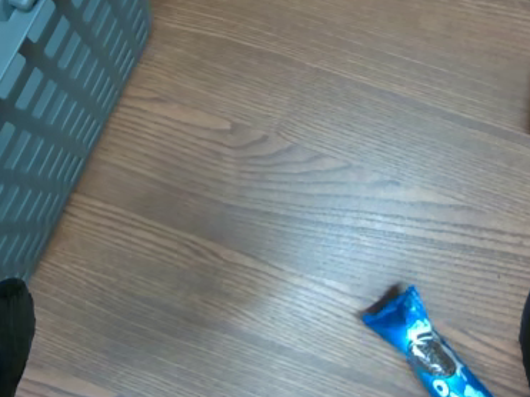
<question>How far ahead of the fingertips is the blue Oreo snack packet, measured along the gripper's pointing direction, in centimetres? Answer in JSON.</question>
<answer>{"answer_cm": 24.3}</answer>
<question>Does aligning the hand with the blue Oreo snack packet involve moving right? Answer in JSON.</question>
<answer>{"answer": true}</answer>
